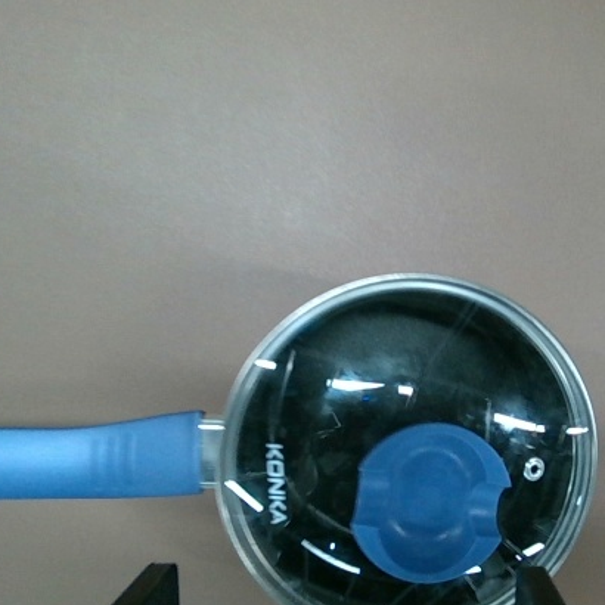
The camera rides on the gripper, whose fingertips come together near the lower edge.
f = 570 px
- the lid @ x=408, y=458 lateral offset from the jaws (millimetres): right by 19
